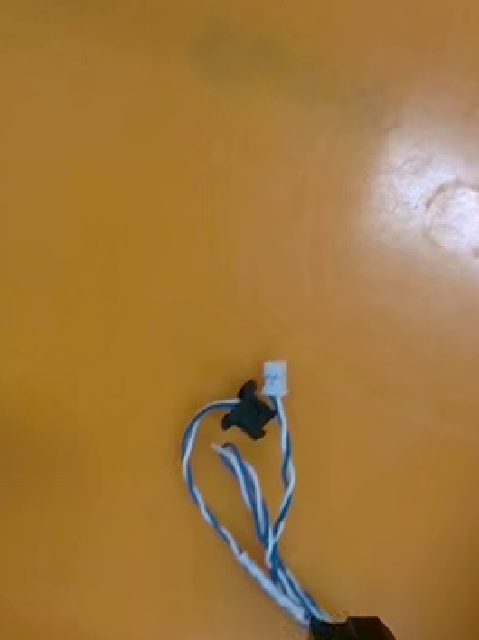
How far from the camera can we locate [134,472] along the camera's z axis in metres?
0.181

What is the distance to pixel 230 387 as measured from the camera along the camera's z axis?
0.595 ft

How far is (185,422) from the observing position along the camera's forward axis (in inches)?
7.13

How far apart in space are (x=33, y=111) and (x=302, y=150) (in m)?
0.065

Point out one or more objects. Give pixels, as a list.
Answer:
- blue-white cable (253, 492)

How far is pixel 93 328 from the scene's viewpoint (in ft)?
0.567

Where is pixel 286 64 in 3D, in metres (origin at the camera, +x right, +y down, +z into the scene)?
(0.011, -0.061, 0.169)

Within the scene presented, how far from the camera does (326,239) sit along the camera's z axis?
178mm

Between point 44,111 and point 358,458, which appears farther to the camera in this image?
point 358,458

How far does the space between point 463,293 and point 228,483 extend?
7.6cm

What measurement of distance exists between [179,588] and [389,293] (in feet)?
0.307

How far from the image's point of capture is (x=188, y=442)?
7.14 inches

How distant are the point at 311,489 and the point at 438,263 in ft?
0.216

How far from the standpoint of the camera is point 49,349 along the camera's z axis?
0.172 meters

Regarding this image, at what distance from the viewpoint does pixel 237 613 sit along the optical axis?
193mm

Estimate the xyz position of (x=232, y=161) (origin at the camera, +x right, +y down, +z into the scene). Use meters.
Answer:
(-0.002, -0.038, 0.171)

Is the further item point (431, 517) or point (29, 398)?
point (431, 517)
